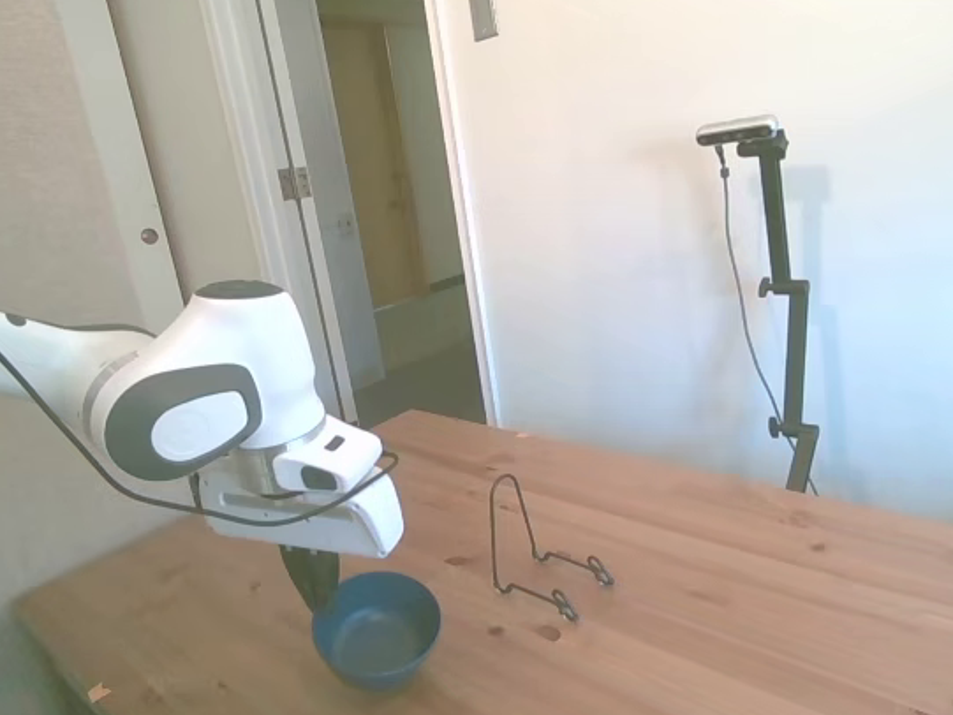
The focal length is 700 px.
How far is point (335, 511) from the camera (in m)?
0.622
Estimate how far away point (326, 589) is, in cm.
67.6
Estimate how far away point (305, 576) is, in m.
0.675
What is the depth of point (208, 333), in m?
0.532
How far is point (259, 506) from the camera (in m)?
0.645
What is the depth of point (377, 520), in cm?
60.4
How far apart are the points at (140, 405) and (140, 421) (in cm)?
1.1
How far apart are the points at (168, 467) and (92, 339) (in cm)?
14.5
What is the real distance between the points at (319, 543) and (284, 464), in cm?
10.1
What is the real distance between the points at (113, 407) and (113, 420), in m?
0.009
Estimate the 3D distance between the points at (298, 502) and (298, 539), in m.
0.041
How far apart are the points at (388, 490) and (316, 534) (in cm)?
8.2
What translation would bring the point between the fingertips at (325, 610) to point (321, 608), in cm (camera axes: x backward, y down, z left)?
1.7, -0.8, -0.1
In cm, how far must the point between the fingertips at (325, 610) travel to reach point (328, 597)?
3.0
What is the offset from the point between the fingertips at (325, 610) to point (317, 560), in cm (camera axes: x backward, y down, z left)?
4.3, -6.4, -0.5
